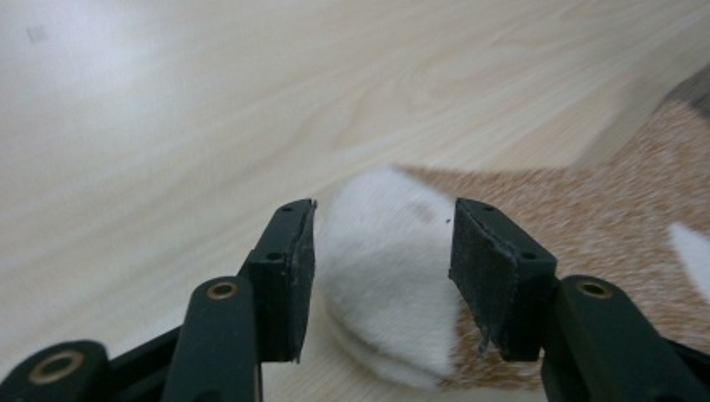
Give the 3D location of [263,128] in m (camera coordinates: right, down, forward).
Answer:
(-0.050, -0.040, 0.199)

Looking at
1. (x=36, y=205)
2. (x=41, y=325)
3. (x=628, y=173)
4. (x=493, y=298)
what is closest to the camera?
(x=493, y=298)

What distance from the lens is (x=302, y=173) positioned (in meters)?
0.189

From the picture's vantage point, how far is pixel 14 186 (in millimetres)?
161

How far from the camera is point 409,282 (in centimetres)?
14.3

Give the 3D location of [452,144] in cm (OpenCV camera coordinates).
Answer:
(5.8, -3.4, 21.7)

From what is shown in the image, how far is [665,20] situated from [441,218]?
13.67 inches

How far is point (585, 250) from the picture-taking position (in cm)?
16.6

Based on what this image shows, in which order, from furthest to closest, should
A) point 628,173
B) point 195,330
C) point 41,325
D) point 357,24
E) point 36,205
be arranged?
point 357,24
point 628,173
point 36,205
point 41,325
point 195,330

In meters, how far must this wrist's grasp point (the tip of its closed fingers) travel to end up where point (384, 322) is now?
0.044

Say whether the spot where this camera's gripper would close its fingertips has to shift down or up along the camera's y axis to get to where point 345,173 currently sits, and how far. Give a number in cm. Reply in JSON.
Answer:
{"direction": "up", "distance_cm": 2.2}

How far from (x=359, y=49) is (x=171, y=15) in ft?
0.402

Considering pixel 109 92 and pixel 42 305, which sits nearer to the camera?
pixel 42 305

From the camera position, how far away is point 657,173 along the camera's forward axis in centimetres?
18.9

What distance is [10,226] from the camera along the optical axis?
15.2 cm

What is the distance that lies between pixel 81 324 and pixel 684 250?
258 millimetres

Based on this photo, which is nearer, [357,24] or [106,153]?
[106,153]

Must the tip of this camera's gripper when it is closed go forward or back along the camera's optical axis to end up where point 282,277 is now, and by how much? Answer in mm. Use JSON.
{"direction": "back", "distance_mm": 41}

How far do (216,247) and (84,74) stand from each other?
130 mm

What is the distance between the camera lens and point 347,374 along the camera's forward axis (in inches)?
5.70

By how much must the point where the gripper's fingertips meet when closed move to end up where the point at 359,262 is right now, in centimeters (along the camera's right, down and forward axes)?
(-0.8, 1.7, 3.5)

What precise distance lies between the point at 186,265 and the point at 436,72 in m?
0.194

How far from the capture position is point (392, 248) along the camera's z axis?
0.152 m

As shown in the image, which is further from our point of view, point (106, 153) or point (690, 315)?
point (106, 153)

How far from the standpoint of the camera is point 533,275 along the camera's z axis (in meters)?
0.071

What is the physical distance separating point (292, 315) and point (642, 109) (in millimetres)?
308

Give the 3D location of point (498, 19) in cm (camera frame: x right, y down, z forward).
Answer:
(11.5, -14.7, 29.1)
